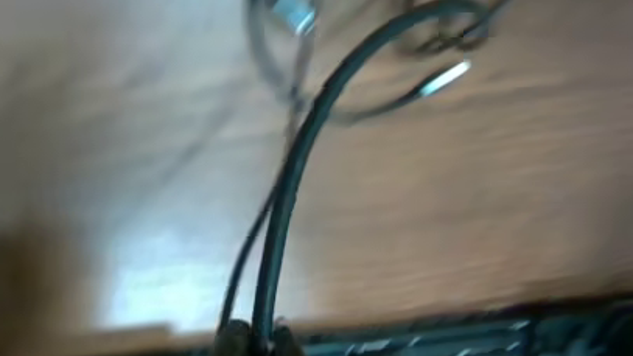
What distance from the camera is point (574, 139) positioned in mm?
449

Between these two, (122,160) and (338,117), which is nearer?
(122,160)

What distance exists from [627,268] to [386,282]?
26.2cm

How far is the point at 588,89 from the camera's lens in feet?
1.44

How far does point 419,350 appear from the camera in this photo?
42.8 cm

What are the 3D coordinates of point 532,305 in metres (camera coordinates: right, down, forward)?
(0.197, 0.117, 0.487)

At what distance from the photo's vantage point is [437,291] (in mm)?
443

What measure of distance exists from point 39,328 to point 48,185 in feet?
0.34

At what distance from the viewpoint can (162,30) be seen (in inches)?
12.00

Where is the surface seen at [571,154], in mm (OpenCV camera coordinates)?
(216, -20, 452)

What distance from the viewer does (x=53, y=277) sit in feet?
1.06

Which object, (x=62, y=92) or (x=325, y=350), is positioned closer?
(x=62, y=92)

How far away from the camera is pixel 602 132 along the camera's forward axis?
458mm

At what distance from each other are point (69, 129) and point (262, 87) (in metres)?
0.13

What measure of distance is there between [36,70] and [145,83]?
64mm

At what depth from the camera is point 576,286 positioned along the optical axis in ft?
1.64

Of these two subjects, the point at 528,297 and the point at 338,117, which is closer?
the point at 338,117

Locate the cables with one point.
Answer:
(302,136)
